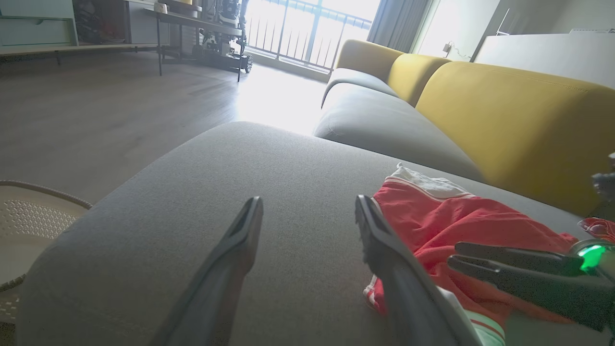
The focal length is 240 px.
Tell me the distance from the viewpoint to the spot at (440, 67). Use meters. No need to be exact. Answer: Roughly 1.40 m from the viewpoint.
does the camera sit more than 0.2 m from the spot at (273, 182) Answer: yep
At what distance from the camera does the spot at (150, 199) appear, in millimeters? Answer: The spot at (150, 199) sits about 275 mm away.
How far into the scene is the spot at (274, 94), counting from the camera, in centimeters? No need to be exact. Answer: I'd say 211 cm.
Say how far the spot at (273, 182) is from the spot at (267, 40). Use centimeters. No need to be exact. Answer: I'd say 346 cm.
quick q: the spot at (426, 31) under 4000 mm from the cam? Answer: yep
